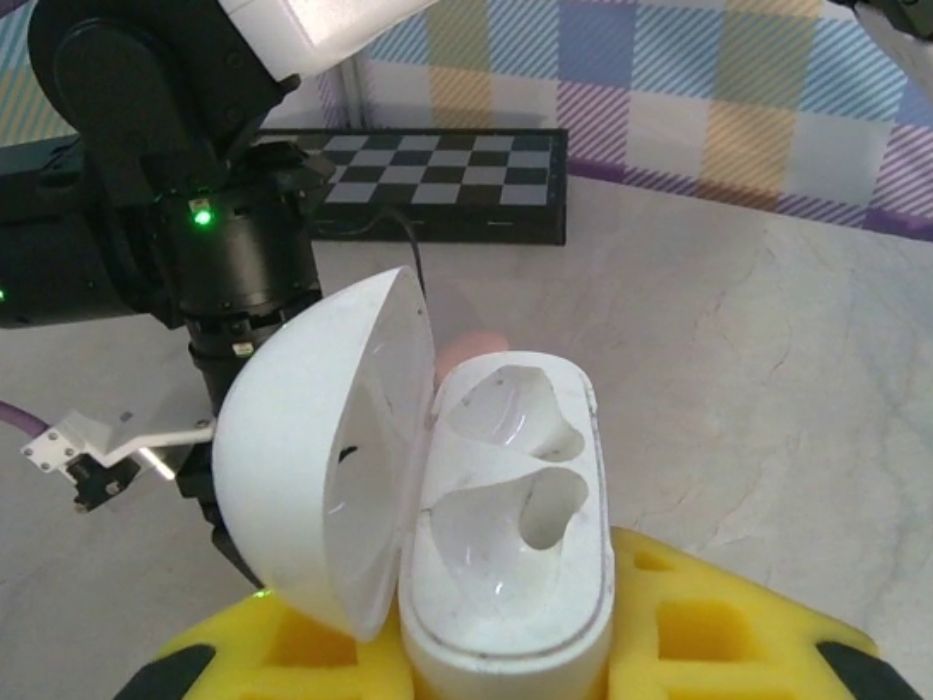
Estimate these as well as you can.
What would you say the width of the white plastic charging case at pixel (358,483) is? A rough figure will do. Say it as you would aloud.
Four centimetres.
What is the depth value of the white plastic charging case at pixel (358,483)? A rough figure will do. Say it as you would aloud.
Six centimetres.
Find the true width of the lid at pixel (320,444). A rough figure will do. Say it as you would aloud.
Two centimetres.
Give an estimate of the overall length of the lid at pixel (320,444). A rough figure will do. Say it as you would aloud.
Three centimetres.
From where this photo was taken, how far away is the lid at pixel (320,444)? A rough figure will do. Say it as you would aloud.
Six centimetres.
